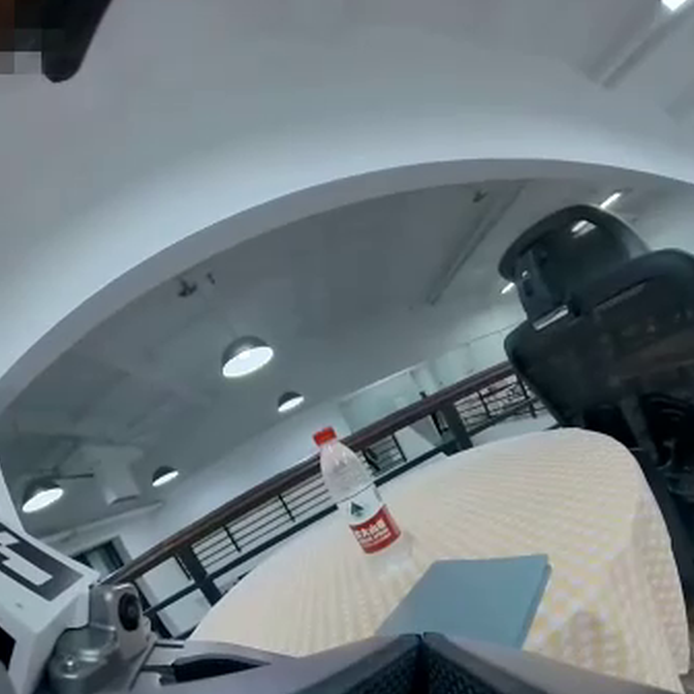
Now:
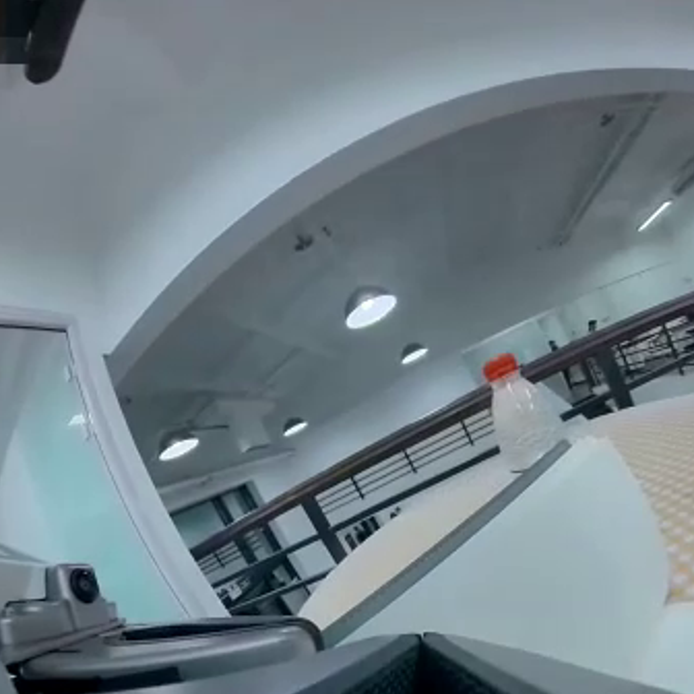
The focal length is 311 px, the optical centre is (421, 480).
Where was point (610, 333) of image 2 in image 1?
[452, 391]
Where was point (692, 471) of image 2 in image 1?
[478, 495]
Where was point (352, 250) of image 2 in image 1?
[233, 299]
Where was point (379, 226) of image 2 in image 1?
[262, 278]
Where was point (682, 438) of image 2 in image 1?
[482, 473]
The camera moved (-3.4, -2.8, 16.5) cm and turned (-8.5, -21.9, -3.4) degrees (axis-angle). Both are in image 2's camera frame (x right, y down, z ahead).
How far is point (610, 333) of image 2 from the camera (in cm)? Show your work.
Same point in image 1: (452, 391)
Lens distortion: too large to triangulate
Depth by eye ≈ 98.5 cm
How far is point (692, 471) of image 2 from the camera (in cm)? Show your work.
Same point in image 1: (478, 495)
Lens distortion: too large to triangulate
Depth by eye ≈ 32.3 cm
